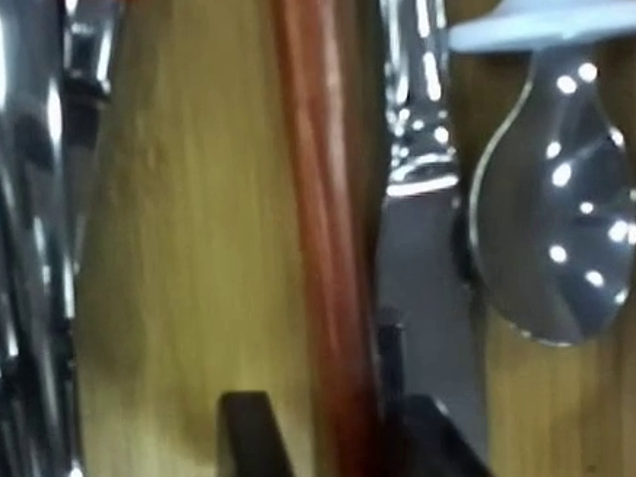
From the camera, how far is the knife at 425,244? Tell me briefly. It's about 166 mm away.
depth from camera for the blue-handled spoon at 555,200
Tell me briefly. The camera is 165 mm from the blue-handled spoon at 555,200.
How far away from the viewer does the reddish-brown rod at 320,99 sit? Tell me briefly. It's about 160 mm away.
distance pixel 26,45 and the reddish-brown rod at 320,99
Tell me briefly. Close to 43 mm.
